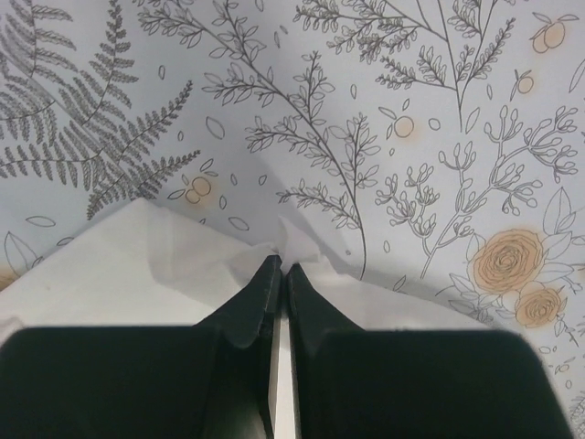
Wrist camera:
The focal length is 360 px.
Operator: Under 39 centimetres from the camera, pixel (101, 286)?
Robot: Yes
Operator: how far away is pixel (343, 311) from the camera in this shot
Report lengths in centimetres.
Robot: About 19 centimetres from the camera.
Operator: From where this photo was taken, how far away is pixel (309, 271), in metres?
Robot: Maybe 0.18 metres.
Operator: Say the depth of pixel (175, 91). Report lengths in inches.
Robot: About 6 inches.
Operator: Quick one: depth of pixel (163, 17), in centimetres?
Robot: Maybe 13 centimetres.
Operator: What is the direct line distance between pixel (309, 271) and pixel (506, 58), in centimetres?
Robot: That's roughly 13 centimetres.
